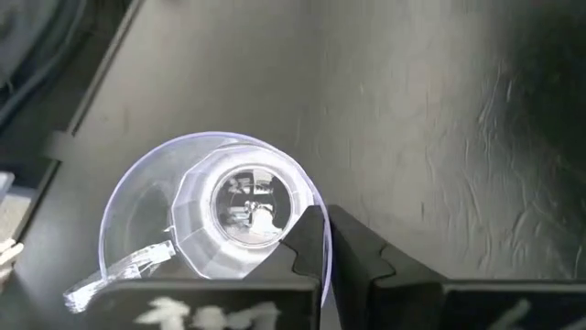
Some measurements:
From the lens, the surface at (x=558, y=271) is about 19 centimeters away.
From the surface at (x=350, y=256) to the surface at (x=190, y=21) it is 29 centimeters.
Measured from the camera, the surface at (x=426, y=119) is 23 centimeters away.
